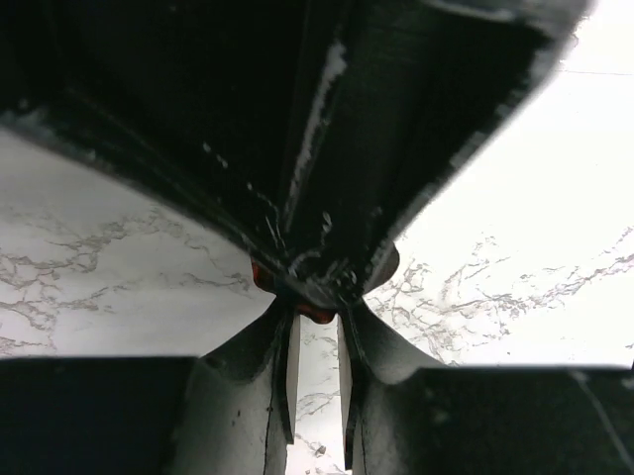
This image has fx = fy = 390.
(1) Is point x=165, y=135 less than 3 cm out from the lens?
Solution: nope
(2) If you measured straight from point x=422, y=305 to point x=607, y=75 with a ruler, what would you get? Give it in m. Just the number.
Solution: 0.114
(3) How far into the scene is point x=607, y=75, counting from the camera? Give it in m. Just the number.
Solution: 0.147
